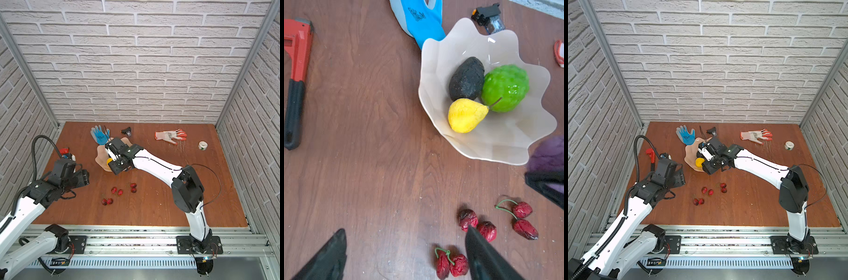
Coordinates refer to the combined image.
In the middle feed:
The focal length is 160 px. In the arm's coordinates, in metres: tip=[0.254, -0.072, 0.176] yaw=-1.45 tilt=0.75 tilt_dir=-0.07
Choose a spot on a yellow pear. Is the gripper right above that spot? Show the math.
Yellow pear: at (465, 115)
Where the gripper would land: (387, 208)
Error right in the picture: about 0.116 m
Error up in the picture: about 0.132 m
Picture right, in the arm's axes = (cos(yaw), sin(yaw)) = (cos(-1.45), sin(-1.45)) = (0.121, -0.993)
Picture up, in the arm's axes = (-sin(yaw), cos(yaw)) = (0.993, 0.121)
Move = error right * picture right + error up * picture up = 0.116 * (0.121, -0.993) + 0.132 * (0.993, 0.121) = (0.145, -0.099) m
New position = tip + move = (0.254, -0.072) + (0.145, -0.099) = (0.399, -0.171) m
Distance to move = sqrt(0.145^2 + (-0.099)^2) = 0.176 m
Lined up (within 0.02 m)? 0.176 >= 0.02, so no
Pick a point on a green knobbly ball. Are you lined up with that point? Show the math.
Green knobbly ball: at (505, 87)
Where the gripper would land: (387, 208)
Error right in the picture: about 0.186 m
Error up in the picture: about 0.180 m
Picture right, in the arm's axes = (cos(yaw), sin(yaw)) = (cos(-1.45), sin(-1.45)) = (0.121, -0.993)
Picture up, in the arm's axes = (-sin(yaw), cos(yaw)) = (0.993, 0.121)
Move = error right * picture right + error up * picture up = 0.186 * (0.121, -0.993) + 0.180 * (0.993, 0.121) = (0.201, -0.163) m
New position = tip + move = (0.254, -0.072) + (0.201, -0.163) = (0.455, -0.235) m
Distance to move = sqrt(0.201^2 + (-0.163)^2) = 0.259 m
Lined up (within 0.02 m)? 0.259 >= 0.02, so no
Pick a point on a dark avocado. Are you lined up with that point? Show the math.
Dark avocado: at (467, 78)
Where the gripper would land: (387, 208)
Error right in the picture: about 0.124 m
Error up in the picture: about 0.194 m
Picture right, in the arm's axes = (cos(yaw), sin(yaw)) = (cos(-1.45), sin(-1.45)) = (0.121, -0.993)
Picture up, in the arm's axes = (-sin(yaw), cos(yaw)) = (0.993, 0.121)
Move = error right * picture right + error up * picture up = 0.124 * (0.121, -0.993) + 0.194 * (0.993, 0.121) = (0.208, -0.100) m
New position = tip + move = (0.254, -0.072) + (0.208, -0.100) = (0.462, -0.172) m
Distance to move = sqrt(0.208^2 + (-0.100)^2) = 0.231 m
Lined up (within 0.02 m)? 0.231 >= 0.02, so no
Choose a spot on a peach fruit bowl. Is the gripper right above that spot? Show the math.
Peach fruit bowl: at (502, 140)
Where the gripper would land: (387, 208)
Error right in the picture: about 0.196 m
Error up in the picture: about 0.104 m
Picture right, in the arm's axes = (cos(yaw), sin(yaw)) = (cos(-1.45), sin(-1.45)) = (0.121, -0.993)
Picture up, in the arm's axes = (-sin(yaw), cos(yaw)) = (0.993, 0.121)
Move = error right * picture right + error up * picture up = 0.196 * (0.121, -0.993) + 0.104 * (0.993, 0.121) = (0.127, -0.182) m
New position = tip + move = (0.254, -0.072) + (0.127, -0.182) = (0.381, -0.254) m
Distance to move = sqrt(0.127^2 + (-0.182)^2) = 0.222 m
Lined up (within 0.02 m)? 0.222 >= 0.02, so no
